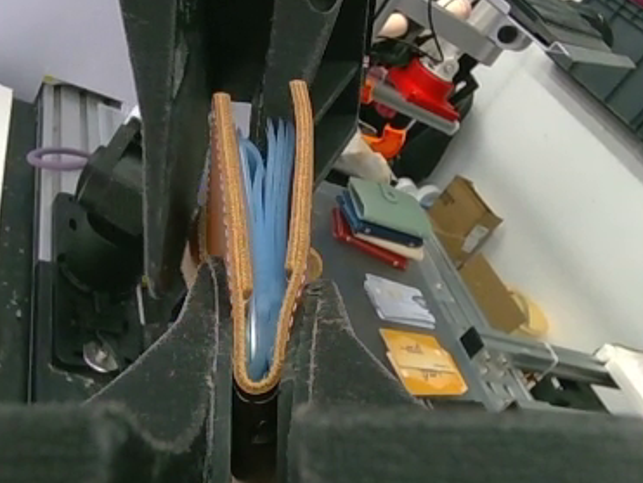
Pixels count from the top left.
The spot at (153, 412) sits 7.5 cm from the camera.
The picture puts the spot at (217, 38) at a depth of 18.8 cm.
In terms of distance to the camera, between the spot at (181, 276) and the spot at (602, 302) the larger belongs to the spot at (602, 302).
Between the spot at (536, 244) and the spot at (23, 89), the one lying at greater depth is the spot at (536, 244).
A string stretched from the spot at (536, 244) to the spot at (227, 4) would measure 268.3 cm.
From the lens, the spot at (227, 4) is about 18.1 cm away.
